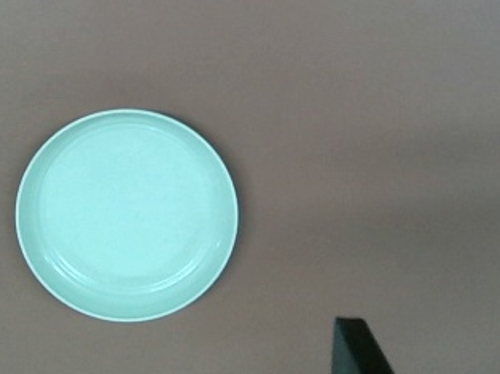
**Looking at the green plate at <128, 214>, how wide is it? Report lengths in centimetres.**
My estimate is 20.1 centimetres.

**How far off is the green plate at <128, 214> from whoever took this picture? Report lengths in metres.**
I'd say 0.572 metres.

